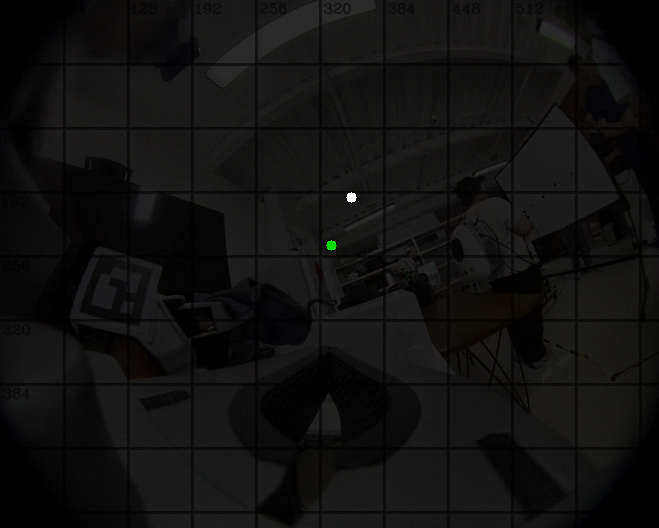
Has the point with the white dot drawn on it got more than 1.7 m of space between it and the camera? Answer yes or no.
yes
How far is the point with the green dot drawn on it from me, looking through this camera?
Estimated at 4.39 m.
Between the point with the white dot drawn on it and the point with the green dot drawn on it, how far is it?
That's roughly 1.56 m.
